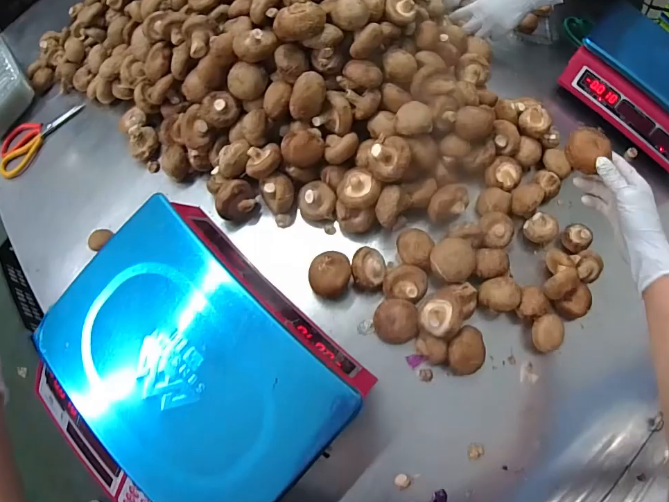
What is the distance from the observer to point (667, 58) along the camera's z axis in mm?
483

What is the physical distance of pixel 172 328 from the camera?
1.227ft

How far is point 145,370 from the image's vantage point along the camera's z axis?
36.4 centimetres

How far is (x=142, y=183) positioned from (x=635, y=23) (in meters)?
0.839

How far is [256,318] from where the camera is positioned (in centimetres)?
37.5

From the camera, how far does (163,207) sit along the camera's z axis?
16.31 inches

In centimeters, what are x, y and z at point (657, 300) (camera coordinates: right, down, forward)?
(29.9, 5.2, 31.4)

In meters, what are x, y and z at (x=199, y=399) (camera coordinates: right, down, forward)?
(-0.127, 0.130, 0.353)

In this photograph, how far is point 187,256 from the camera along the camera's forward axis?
0.397 meters

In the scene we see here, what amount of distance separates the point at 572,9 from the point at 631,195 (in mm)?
553

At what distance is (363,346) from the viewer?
0.479 m

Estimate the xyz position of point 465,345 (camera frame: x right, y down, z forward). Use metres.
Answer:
(0.138, 0.104, 0.434)

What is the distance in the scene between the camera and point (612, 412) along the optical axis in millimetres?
445

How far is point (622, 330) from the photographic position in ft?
1.661
